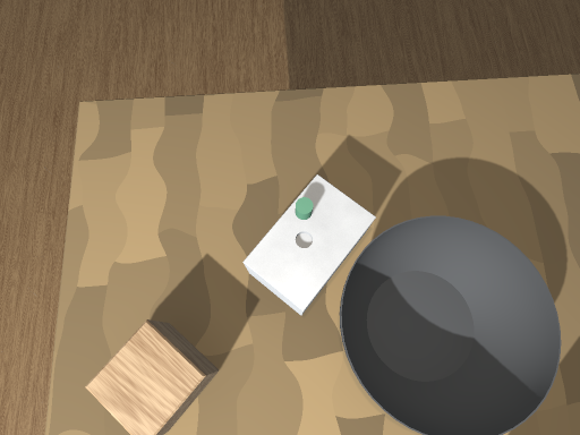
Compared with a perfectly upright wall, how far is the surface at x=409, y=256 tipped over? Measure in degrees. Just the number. 36
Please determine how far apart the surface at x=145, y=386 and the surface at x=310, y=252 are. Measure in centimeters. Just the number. 15.8
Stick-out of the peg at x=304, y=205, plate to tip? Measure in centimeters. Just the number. 1.6
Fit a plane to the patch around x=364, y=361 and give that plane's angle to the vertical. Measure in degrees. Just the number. 31
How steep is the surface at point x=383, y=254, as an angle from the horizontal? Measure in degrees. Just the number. 62
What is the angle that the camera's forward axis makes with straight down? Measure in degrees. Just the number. 17
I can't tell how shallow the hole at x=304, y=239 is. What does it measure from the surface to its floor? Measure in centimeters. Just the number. 0.6
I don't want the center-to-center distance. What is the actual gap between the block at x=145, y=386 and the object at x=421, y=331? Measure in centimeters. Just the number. 10.4
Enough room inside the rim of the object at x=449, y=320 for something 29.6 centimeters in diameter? no
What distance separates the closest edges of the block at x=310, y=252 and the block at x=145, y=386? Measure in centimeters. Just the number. 8.1
